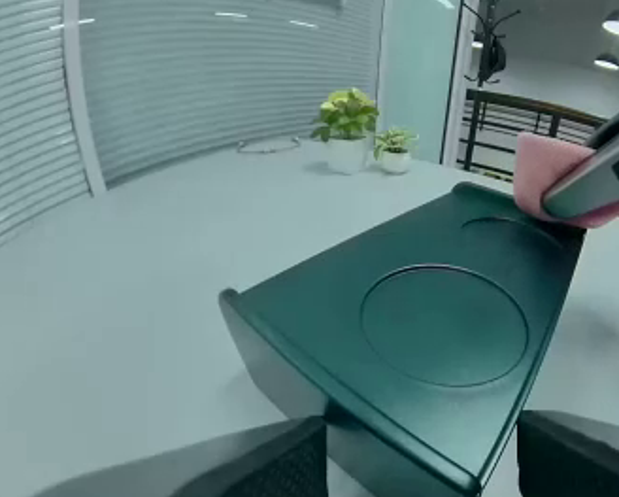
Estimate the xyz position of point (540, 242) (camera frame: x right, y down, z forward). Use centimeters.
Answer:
(15.8, -0.8, 15.5)

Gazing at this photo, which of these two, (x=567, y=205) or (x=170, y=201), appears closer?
(x=567, y=205)

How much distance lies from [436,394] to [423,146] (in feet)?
6.453

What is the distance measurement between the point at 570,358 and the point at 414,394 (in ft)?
0.543

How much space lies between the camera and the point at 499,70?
1410 mm

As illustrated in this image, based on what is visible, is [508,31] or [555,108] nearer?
[555,108]

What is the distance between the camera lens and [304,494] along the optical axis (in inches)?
2.56

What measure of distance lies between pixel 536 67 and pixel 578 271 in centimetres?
398.3

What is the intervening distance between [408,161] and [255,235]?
0.332 m

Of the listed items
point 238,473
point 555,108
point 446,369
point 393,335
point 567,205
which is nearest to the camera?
point 238,473

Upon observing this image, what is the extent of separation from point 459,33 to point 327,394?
86.77 inches

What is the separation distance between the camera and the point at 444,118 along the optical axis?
1.803m

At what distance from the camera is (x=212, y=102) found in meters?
0.768

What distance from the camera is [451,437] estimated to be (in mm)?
68

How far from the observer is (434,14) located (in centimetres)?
132.1

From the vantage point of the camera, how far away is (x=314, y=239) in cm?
33.6

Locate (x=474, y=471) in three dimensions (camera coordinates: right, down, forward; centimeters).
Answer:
(4.2, 6.4, 5.7)

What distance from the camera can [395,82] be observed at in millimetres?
1344

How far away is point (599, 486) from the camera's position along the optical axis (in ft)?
0.085

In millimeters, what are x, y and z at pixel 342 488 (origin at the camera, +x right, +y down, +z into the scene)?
(7, 117, 115)

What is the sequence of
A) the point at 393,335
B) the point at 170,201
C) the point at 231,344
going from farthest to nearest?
the point at 170,201, the point at 231,344, the point at 393,335

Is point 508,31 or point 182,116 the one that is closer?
point 182,116

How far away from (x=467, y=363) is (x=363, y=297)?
0.196 ft
